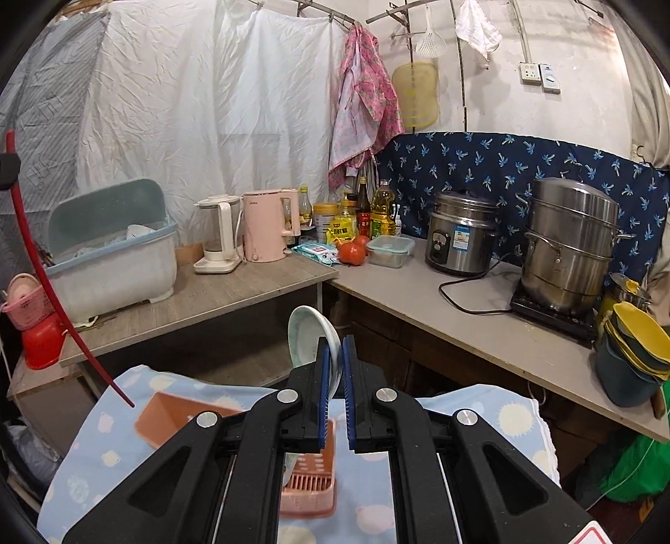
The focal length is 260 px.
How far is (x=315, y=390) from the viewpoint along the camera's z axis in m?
0.083

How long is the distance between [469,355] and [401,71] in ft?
4.494

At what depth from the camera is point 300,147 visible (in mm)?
979

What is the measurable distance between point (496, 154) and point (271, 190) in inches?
33.46

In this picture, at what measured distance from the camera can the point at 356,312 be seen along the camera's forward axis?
908 mm

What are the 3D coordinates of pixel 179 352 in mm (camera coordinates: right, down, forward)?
(-612, 278, 854)

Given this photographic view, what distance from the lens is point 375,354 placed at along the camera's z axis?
0.896 metres

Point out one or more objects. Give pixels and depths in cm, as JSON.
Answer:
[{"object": "blue patterned cloth", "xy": [500, 413], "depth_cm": 30.1}, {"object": "white ceramic spoon", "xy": [310, 339], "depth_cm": 14.0}]

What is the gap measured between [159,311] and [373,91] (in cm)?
119.9

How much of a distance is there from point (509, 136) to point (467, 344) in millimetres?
809

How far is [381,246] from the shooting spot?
86.6 cm

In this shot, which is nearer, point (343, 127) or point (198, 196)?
point (198, 196)

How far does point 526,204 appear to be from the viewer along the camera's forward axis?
564 millimetres

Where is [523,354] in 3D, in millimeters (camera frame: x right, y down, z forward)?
(391, 153, 426)

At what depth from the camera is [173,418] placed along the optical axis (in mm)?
209

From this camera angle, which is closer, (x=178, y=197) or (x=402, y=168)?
(x=178, y=197)

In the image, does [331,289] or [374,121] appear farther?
[374,121]

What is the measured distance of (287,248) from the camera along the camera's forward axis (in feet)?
2.915
